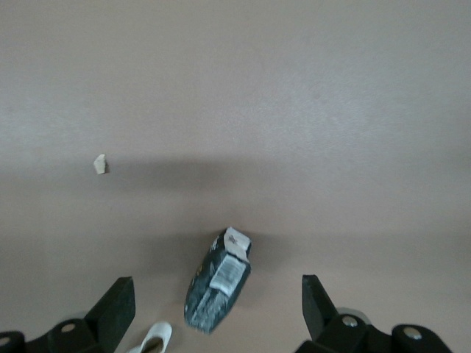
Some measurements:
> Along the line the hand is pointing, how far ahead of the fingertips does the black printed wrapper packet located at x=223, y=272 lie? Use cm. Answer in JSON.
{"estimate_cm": 4}
